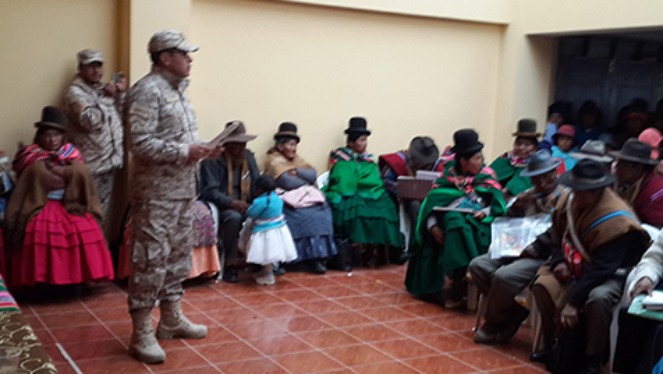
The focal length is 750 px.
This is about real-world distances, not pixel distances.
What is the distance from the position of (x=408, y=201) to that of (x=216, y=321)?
2.59 metres

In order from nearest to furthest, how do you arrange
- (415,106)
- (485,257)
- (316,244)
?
(485,257) < (316,244) < (415,106)

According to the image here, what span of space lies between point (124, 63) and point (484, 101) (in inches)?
161

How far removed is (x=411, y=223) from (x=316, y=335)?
2.41 m

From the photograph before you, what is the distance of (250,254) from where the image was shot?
19.9 ft

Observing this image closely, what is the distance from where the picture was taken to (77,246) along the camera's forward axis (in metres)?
5.42

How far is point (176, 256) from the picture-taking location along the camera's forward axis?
172 inches

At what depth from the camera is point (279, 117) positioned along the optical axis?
7.16 meters

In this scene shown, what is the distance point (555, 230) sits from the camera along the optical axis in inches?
182

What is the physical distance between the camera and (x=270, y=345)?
15.4 feet

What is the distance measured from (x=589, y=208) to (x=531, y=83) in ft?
14.4

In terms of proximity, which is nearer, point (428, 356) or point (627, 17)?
point (428, 356)

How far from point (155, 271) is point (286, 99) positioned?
10.8 feet

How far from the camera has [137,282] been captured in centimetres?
424

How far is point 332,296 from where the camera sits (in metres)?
5.96

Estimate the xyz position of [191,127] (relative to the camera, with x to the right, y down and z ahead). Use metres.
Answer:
(-0.81, -0.34, 4.33)

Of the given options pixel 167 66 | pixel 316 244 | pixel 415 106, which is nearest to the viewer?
pixel 167 66

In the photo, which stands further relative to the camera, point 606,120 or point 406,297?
point 606,120

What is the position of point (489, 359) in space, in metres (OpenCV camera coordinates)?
(0.97, 1.06, 4.64)

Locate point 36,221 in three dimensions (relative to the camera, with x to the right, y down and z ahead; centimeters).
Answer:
(-212, 25, 532)

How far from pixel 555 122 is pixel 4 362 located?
729 centimetres

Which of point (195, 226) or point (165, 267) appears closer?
point (165, 267)

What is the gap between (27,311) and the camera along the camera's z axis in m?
5.19
